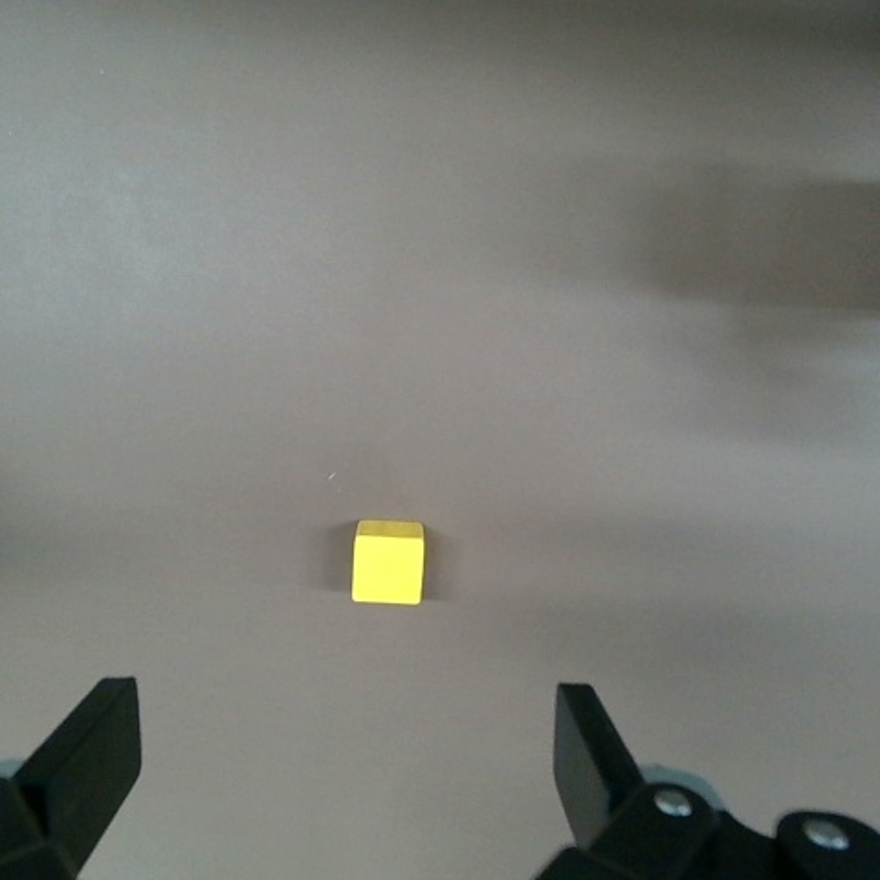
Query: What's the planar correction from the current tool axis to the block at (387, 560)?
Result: right by 0.5 centimetres / down by 6.1 centimetres
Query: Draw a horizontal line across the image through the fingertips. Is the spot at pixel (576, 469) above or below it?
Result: above
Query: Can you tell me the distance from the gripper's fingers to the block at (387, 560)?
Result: 33.7 centimetres
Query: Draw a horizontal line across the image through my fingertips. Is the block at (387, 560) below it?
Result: no
